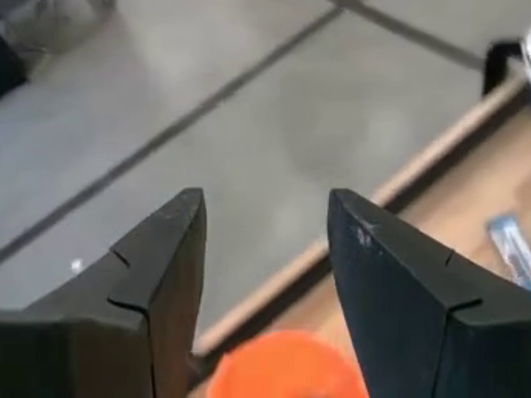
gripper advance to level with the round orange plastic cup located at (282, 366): 0.255 meters
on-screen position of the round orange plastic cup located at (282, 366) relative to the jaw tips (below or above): below
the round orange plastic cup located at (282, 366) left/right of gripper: right
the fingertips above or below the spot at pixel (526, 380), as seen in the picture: above
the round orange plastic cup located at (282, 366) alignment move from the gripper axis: right by 0.040 meters, down by 0.306 meters
